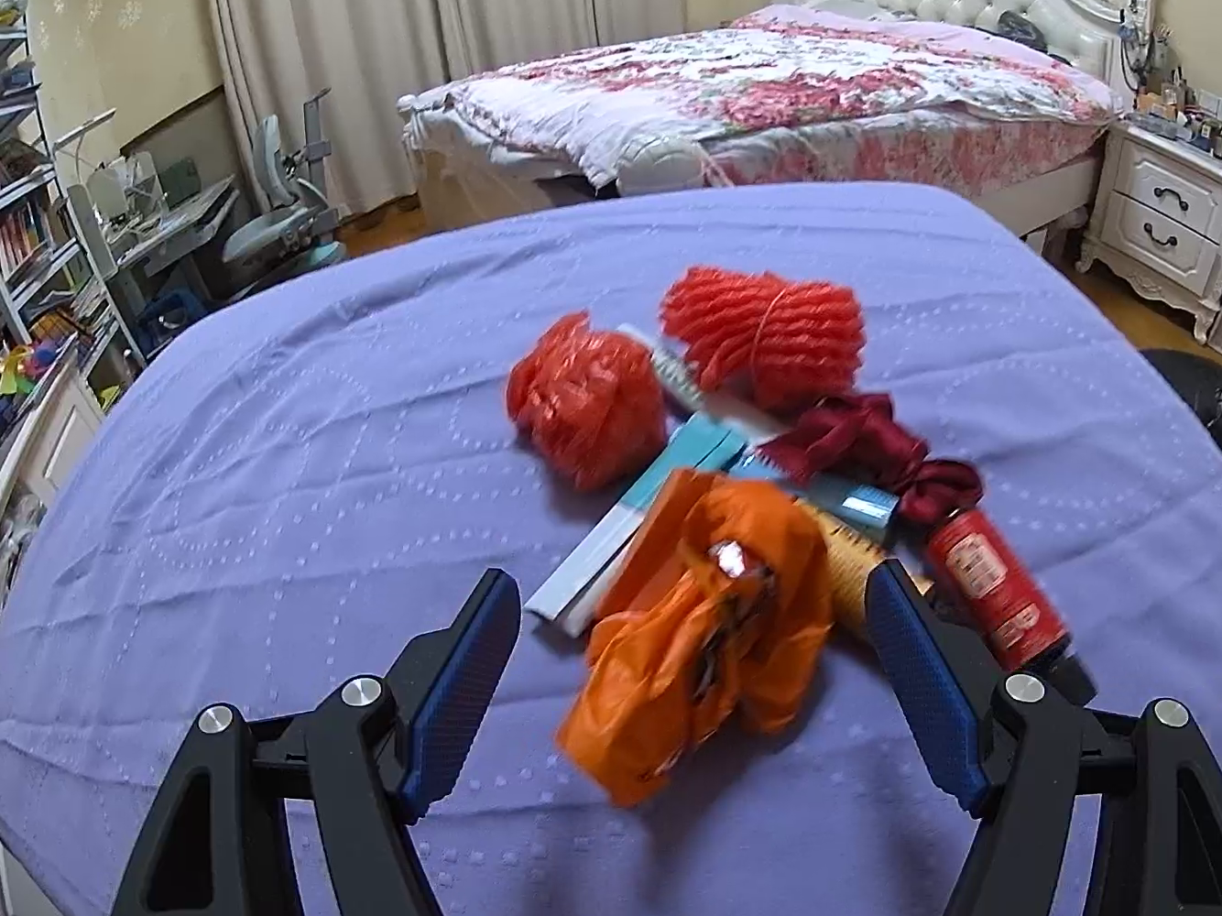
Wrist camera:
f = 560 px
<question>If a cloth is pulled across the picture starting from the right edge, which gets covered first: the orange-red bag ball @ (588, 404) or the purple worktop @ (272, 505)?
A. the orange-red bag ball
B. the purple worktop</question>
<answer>A.</answer>
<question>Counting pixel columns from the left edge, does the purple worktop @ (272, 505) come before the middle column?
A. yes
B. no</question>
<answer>A.</answer>
